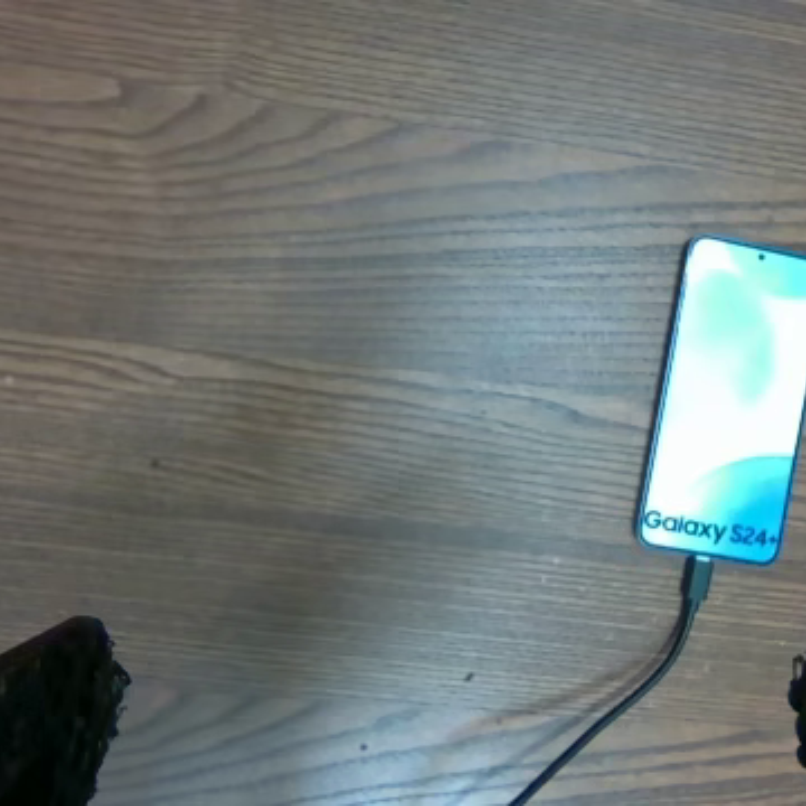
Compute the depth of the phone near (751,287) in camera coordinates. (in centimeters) 36.4 centimeters
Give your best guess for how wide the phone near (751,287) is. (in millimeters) 76 millimeters
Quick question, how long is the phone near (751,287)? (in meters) 0.156 meters
